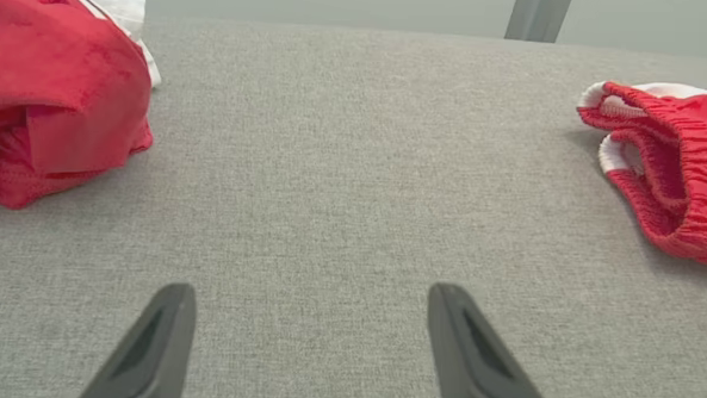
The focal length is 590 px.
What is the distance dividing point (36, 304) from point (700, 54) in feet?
3.04

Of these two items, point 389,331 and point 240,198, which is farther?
point 240,198

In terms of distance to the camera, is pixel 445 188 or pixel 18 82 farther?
pixel 445 188

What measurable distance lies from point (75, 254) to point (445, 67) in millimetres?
287

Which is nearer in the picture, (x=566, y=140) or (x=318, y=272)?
(x=318, y=272)

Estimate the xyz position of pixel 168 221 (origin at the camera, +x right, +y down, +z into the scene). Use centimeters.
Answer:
(-8.3, 1.0, 25.7)

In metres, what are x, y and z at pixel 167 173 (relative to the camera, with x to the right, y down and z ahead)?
(-0.092, -0.013, 0.284)

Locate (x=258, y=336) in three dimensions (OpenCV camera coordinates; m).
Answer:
(-0.036, 0.053, 0.217)

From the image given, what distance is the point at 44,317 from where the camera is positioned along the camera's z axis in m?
0.21

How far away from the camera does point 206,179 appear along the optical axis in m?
0.28

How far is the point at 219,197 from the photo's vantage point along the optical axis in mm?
274

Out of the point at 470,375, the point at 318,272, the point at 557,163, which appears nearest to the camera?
the point at 470,375

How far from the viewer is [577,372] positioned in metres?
0.23

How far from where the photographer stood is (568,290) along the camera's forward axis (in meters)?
0.26

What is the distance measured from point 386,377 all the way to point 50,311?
5.18 inches

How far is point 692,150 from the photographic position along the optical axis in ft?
0.88

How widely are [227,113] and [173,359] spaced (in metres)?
0.27

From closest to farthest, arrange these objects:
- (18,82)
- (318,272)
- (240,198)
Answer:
(18,82), (318,272), (240,198)

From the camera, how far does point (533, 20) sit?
32.44 inches

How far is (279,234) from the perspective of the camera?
0.852 feet

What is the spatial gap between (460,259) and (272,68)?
196mm

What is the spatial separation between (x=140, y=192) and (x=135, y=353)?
0.20 metres

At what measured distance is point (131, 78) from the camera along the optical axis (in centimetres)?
22.2
